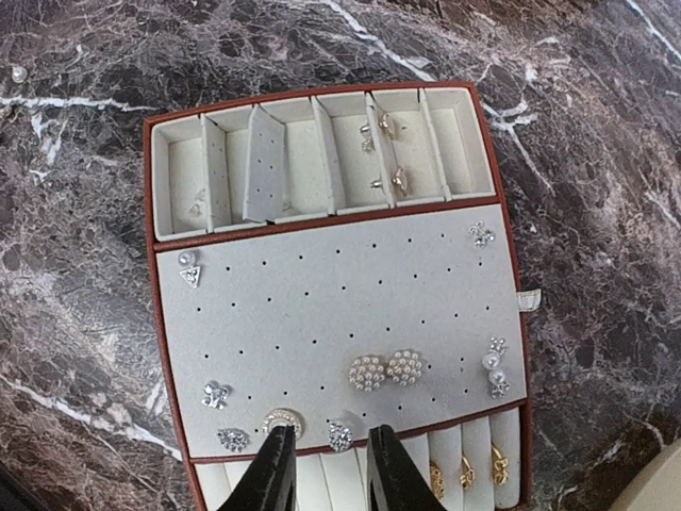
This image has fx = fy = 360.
Depth-wise, how much farther is point 286,82 than the flat tray at 330,309?
Answer:
About 3.4 cm
Could you estimate how far the mixed jewelry at 365,373 is from the camera?
Answer:
About 13.2 cm
How far from the camera would you say point 579,205 is?
Answer:
About 17.5 cm
